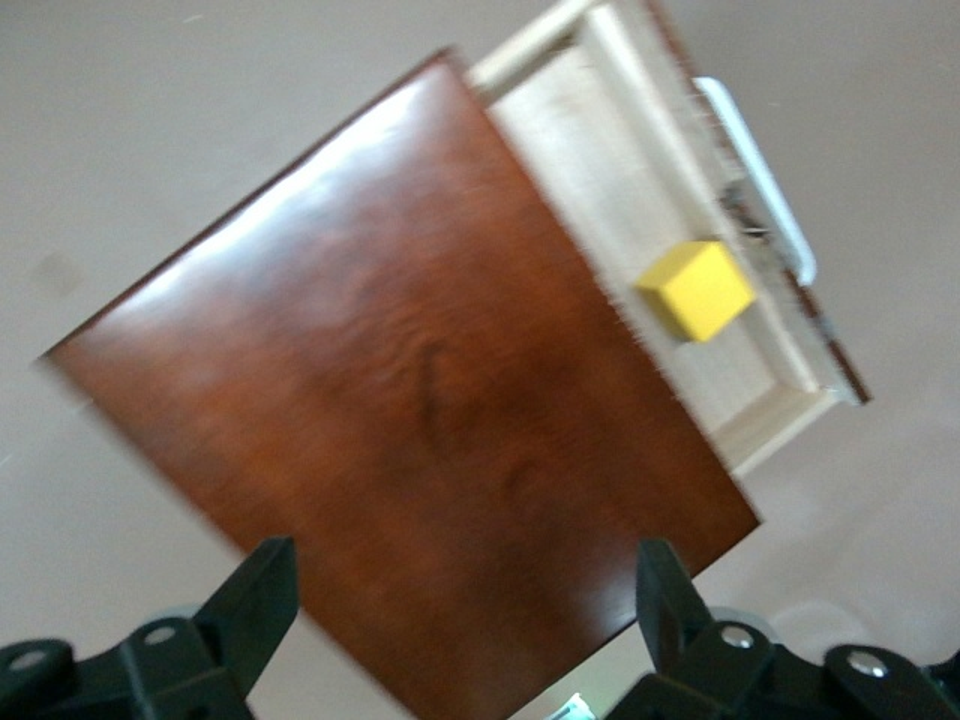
Ignore everything else; how wide is the block at x=695, y=288?
2.5 in.
So how far away from us is the block at x=695, y=288 in this picture?
15.2 in.
